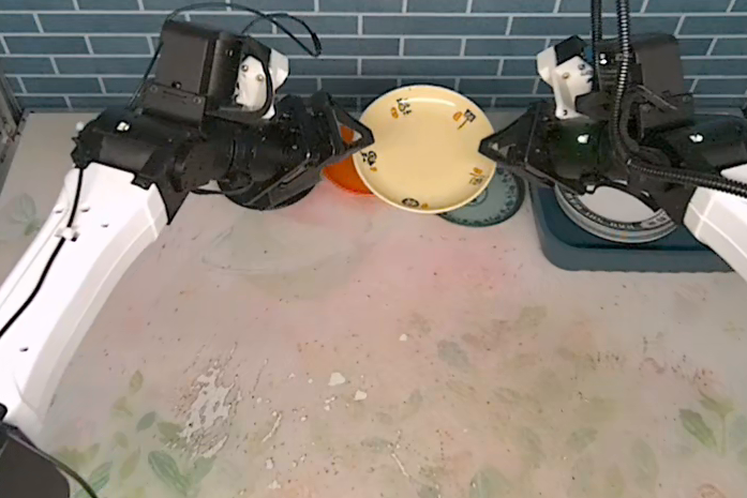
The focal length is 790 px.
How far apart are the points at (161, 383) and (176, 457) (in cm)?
9.6
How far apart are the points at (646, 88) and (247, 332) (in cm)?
58.4
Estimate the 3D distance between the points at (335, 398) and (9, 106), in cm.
72.7
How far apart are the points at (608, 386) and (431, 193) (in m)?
0.358
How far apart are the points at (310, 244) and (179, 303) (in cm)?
19.3
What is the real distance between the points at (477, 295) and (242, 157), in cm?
48.1
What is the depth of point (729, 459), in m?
0.893
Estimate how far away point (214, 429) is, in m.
0.915
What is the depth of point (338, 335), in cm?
100.0
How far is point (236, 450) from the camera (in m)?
0.897
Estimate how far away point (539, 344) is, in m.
0.989
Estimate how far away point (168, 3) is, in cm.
113.0
